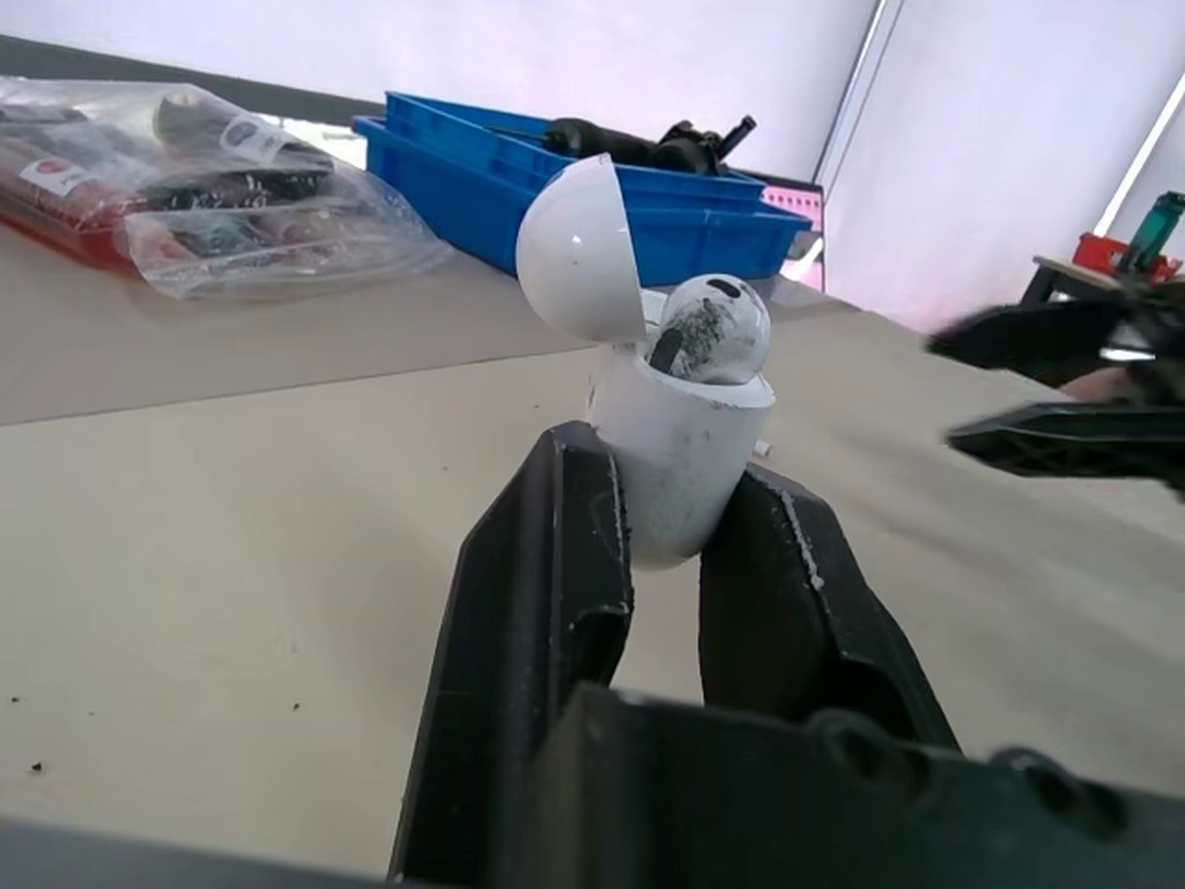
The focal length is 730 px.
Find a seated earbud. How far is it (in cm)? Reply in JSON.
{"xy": [715, 330], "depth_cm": 8.3}
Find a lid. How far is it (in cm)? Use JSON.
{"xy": [578, 243], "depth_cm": 7.7}
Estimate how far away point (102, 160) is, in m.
0.366
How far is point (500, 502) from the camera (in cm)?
8.4
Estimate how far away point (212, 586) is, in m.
0.185
